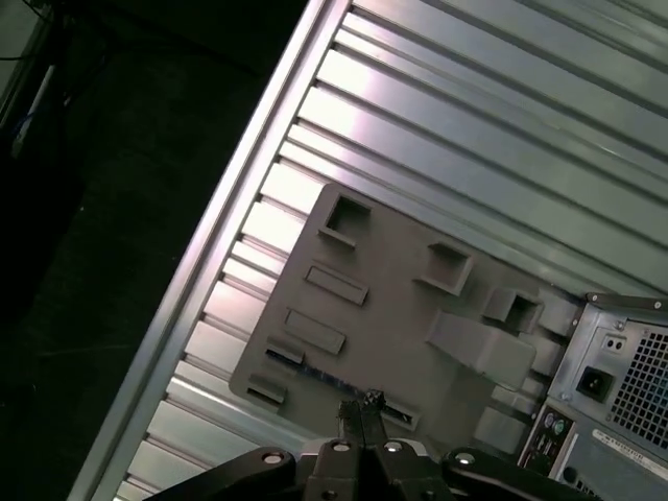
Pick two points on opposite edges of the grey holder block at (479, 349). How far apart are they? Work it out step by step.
Actual size ≈ 2.7 cm
Endpoints: (470, 367), (491, 326)
Size in pixels = √((491 - 470)² + (367 - 326)²) = 46 px
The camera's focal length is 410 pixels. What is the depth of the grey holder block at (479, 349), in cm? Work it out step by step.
Depth = focal length × actual size / size in pixels = 410 × 2.7 / 46 = 24.1 cm
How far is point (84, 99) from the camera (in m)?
1.205
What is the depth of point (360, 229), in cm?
37.3
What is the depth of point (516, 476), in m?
0.105
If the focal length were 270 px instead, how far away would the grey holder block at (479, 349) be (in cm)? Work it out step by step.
Depth = focal length × actual size / size in pixels = 270 × 2.7 / 46 = 15.8 cm
